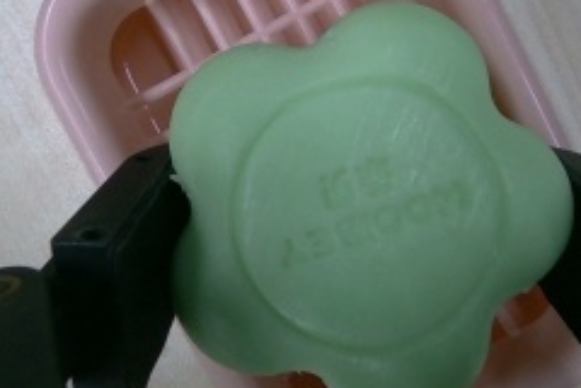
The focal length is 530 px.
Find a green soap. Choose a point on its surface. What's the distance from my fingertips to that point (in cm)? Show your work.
Where the fingertips would meet: at (348, 168), depth ≈ 11.2 cm
Green soap: at (381, 197), depth ≈ 6.8 cm
Ahead = object depth − fingertip depth = 6.8 − 11.2 = -4.4 cm
Right of the fingertips ≈ 0.1 cm
Down from the fingertips ≈ 0.1 cm
Distance = √(ahead² + right² + down²) = √((-4.4)² + 0.1² + 0.1²) = 4.4 cm
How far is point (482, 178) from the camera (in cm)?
6.8
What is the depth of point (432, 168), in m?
0.067
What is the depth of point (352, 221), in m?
0.068
